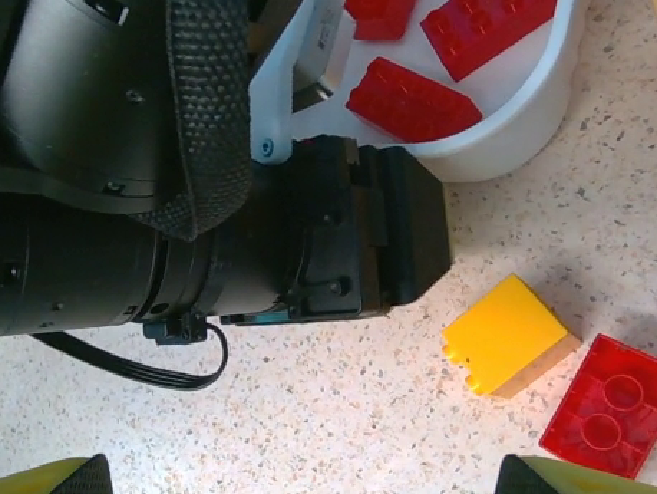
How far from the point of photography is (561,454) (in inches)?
8.12

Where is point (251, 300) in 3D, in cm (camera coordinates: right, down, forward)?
(-2.5, 1.8, 18.3)

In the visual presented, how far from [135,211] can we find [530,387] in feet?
0.615

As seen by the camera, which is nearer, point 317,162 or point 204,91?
point 204,91

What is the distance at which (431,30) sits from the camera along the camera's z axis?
0.290m

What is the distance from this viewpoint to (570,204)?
0.825ft

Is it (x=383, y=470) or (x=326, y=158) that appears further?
(x=383, y=470)

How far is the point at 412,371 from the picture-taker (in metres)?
0.269

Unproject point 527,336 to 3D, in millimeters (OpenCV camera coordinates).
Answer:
(75, 34, 215)

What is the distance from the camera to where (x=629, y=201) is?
239mm

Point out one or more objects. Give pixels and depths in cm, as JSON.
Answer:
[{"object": "flat red lego", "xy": [616, 405], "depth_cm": 20.2}, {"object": "yellow lego", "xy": [507, 336], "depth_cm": 22.0}]

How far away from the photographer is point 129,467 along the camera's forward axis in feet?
1.152

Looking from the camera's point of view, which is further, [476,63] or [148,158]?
[476,63]

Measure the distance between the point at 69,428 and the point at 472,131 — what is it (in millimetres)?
351

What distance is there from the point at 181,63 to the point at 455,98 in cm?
19.8

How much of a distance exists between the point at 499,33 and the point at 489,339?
0.486 feet

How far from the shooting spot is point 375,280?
0.186 metres

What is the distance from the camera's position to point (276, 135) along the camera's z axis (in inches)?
7.55
